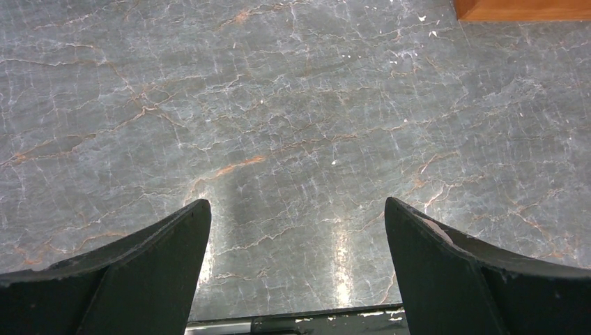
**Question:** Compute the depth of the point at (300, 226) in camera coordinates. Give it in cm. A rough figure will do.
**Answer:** approximately 33 centimeters

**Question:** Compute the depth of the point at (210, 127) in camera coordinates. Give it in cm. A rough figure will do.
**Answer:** approximately 33 centimeters

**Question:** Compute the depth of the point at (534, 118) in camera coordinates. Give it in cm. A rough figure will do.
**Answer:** approximately 40 centimeters

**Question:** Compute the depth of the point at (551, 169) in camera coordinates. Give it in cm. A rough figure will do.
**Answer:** approximately 39 centimeters

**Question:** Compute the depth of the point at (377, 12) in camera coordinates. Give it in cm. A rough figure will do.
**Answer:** approximately 38 centimeters

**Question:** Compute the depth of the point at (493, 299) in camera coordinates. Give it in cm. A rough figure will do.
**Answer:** approximately 7 centimeters

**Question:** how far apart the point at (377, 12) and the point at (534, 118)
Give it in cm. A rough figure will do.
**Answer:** approximately 25 centimeters

